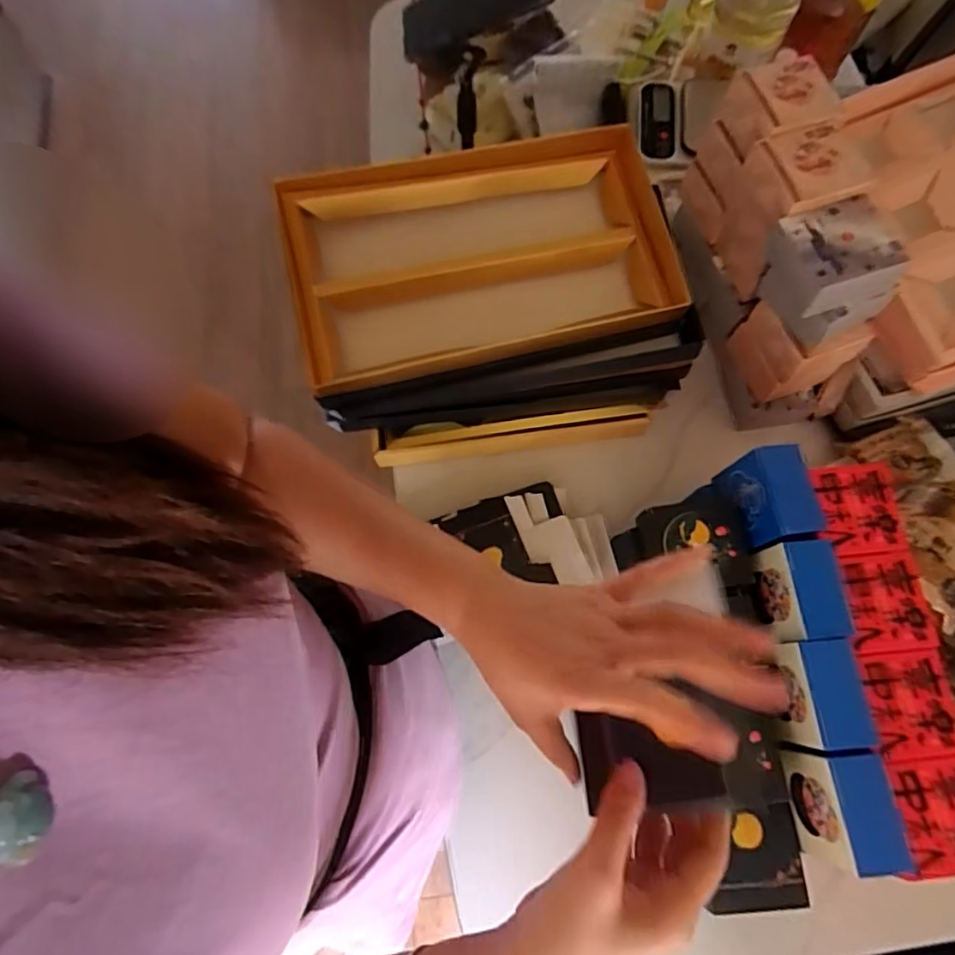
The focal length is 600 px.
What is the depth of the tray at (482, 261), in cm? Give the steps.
Endpoints: (293, 298), (668, 227)
Real span ~ 41.9 cm
Span in pixels = sqrt((668 - 293)**2 + (298 - 227)**2) = 382 px
Depth = focal length * real span / span in pixels = 600 * 41.9 / 382 = 65.8 cm
